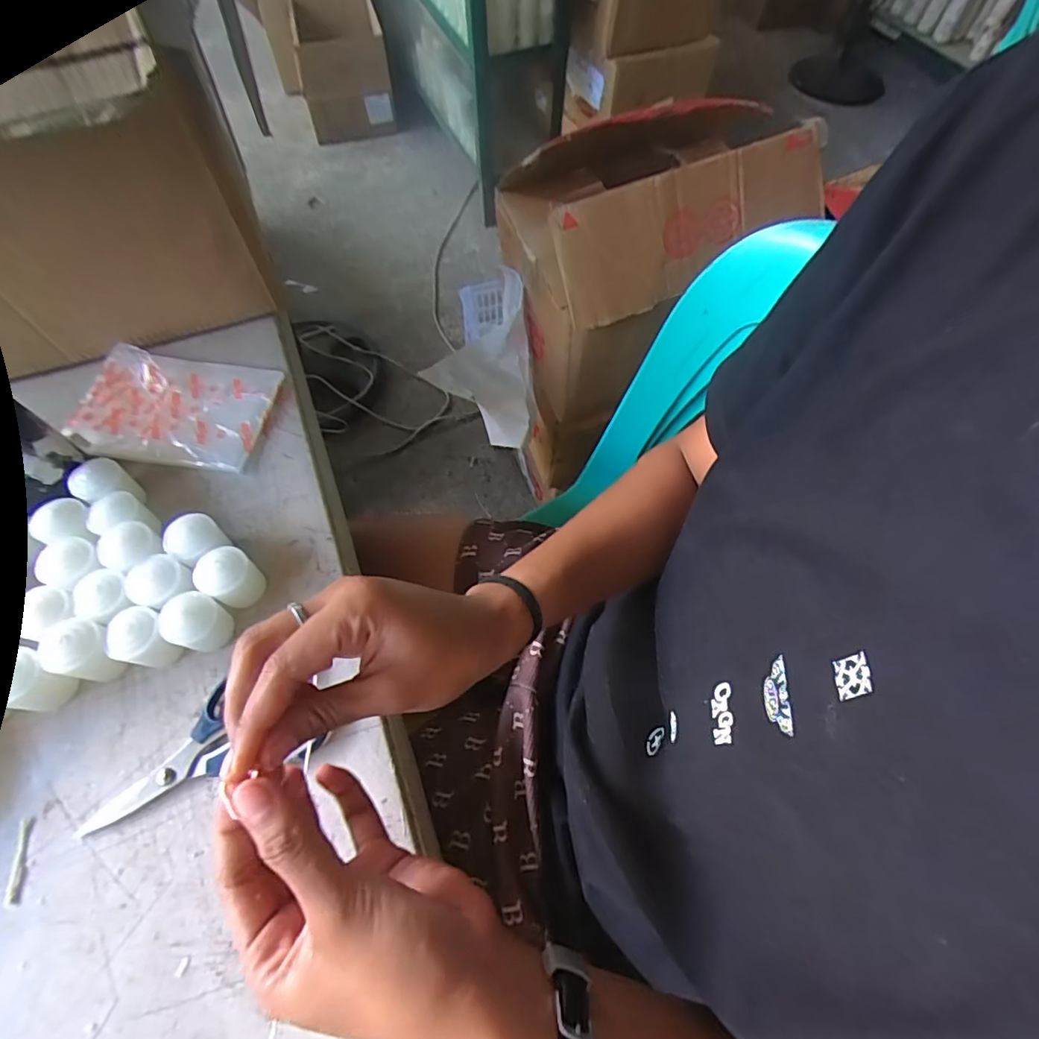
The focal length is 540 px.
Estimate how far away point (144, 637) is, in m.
0.375
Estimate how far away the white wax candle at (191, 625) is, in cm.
39.5
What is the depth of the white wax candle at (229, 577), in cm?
41.0
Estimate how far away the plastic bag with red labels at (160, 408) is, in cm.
50.3
